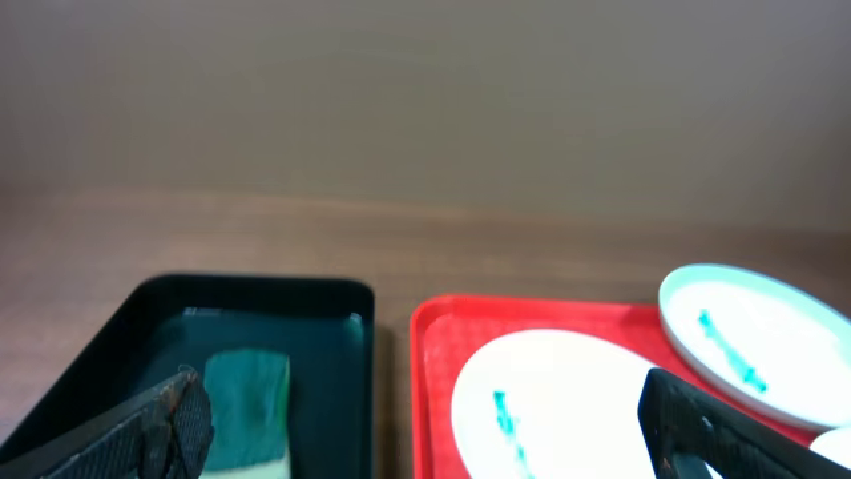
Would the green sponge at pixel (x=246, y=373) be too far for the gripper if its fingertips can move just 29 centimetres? no
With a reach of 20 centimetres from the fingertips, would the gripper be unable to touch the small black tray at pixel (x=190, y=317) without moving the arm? yes
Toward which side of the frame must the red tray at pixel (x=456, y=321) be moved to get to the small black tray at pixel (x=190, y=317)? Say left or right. left
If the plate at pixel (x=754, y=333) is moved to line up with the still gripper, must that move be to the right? no
